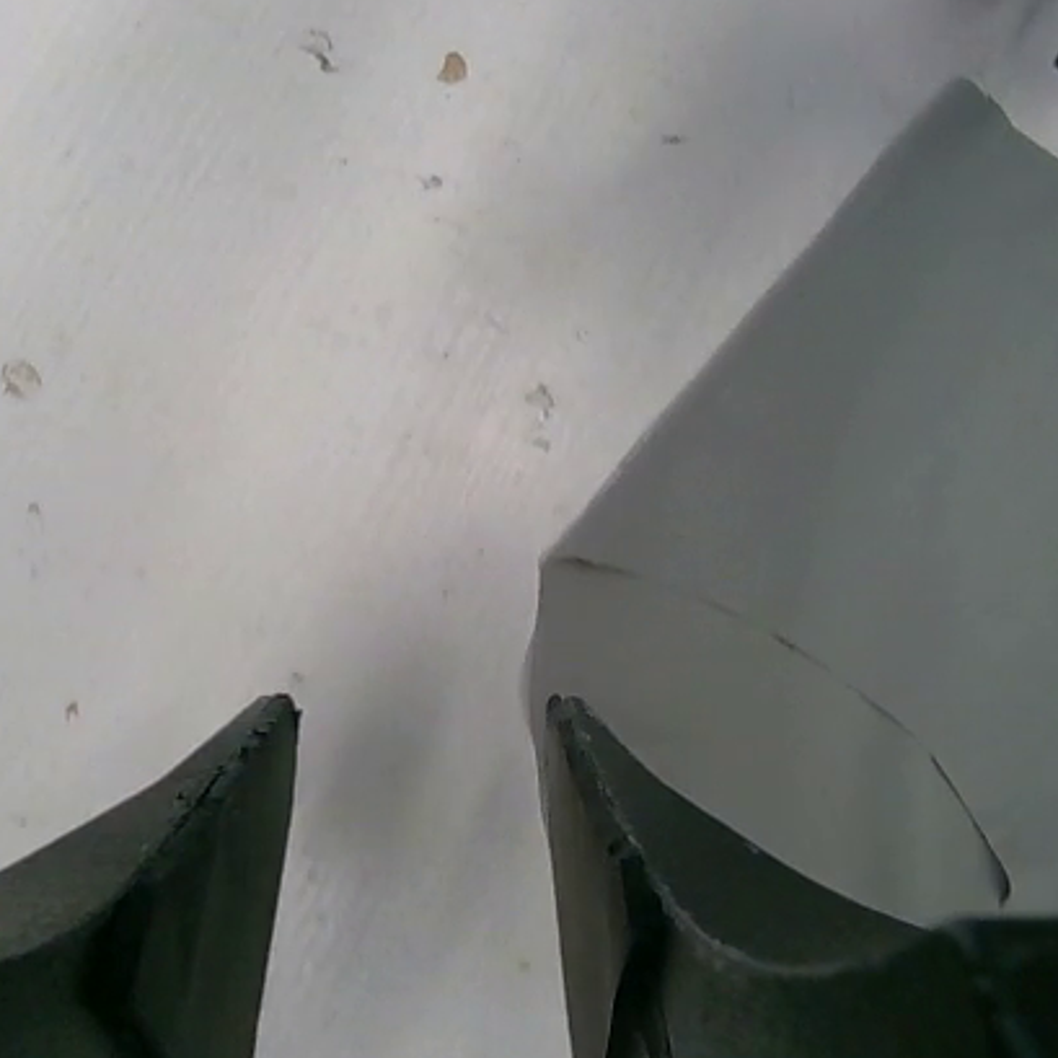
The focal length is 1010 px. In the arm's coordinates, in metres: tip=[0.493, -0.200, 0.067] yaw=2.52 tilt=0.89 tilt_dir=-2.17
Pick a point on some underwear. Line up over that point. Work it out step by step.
Underwear: at (979, 539)
Spot straight below the gripper: (444, 681)
Error right in the picture ≈ 0.109 m
Error up in the picture ≈ 0.029 m
Picture right, in the arm's axes = (cos(yaw), sin(yaw)) = (cos(2.52), sin(2.52)) = (-0.813, 0.582)
Picture up, in the arm's axes = (-sin(yaw), cos(yaw)) = (-0.582, -0.813)
Move = error right × picture right + error up × picture up = 0.109 × (-0.813, 0.582) + 0.029 × (-0.582, -0.813) = (-0.105, 0.040) m
New position = tip + move = (0.493, -0.200) + (-0.105, 0.040) = (0.388, -0.160) m
Distance to move = √((-0.105)² + 0.040²) = 0.112 m
Lined up before moving (within 0.02 m)? 0.112 ≥ 0.02, so no
